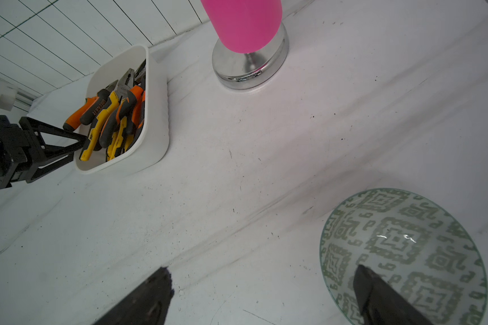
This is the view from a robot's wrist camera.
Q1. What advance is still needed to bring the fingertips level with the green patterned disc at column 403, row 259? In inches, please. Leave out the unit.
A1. 2.7

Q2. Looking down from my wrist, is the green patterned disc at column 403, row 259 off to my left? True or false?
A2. False

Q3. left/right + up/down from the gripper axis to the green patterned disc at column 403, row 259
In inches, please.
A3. right by 5.3 / down by 2.6

